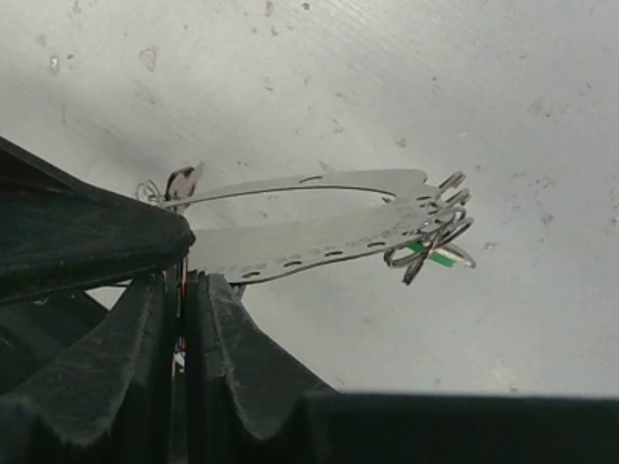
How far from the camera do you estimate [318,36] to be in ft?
1.235

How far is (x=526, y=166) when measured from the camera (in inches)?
15.52

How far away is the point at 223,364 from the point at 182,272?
54 millimetres

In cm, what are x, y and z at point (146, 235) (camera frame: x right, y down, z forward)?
(-3.4, 0.1, 13.6)

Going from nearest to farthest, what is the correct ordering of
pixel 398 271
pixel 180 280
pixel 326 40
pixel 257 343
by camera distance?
pixel 257 343
pixel 180 280
pixel 326 40
pixel 398 271

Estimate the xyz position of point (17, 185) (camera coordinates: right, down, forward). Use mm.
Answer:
(-69, -11, 148)

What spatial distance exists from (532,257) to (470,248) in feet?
0.111

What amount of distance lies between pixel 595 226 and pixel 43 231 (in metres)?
0.341

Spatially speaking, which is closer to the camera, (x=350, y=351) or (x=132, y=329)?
(x=132, y=329)

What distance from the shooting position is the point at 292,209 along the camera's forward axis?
0.400 m

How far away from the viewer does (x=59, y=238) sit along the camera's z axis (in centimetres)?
13.4

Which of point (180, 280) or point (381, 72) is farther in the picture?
point (381, 72)

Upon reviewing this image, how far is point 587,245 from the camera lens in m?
0.405

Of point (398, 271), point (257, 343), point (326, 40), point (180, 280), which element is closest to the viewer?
point (257, 343)

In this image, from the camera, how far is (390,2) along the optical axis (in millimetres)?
372

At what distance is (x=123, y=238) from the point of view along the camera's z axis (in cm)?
13.5

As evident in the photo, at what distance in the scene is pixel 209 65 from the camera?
1.248 feet

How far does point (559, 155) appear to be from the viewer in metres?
0.392

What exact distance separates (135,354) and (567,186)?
351 mm

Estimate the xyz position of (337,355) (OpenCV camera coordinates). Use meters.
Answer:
(0.015, 0.076, 0.424)

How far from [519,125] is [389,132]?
7.0 centimetres

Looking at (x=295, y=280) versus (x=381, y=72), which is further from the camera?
(x=295, y=280)

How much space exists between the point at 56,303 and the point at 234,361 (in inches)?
14.04
